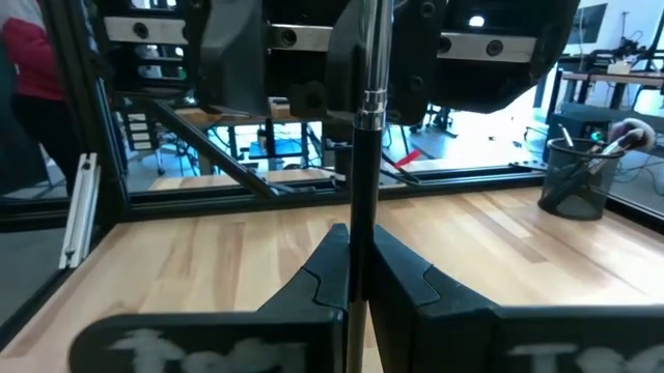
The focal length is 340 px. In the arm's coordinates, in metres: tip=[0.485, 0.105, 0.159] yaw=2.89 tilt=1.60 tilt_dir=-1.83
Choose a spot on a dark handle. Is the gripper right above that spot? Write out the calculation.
Dark handle: at (362, 207)
Spot straight below the gripper: below the image
Error right in the image ≈ 0.000 m
Error up in the image ≈ -0.015 m (as if seen from straight overhead; perspective puts the point's pixel above the landing spot)
Image right, in the arm's axes = (cos(yaw), sin(yaw)) = (cos(2.89), sin(2.89)) = (-0.969, 0.249)
Image up, in the arm's axes = (-sin(yaw), cos(yaw)) = (-0.249, -0.969)
Move = error right * image right + error up * image up = 0.000 * (-0.969, 0.249) + (-0.015) * (-0.249, -0.969) = (0.004, 0.015) m
New position = tip + move = (0.485, 0.105) + (0.004, 0.015) = (0.489, 0.120) m
Length of the move = sqrt(0.004^2 + 0.015^2) = 0.016 m
Lined up (within 0.02 m)? 0.016 < 0.02, so yes
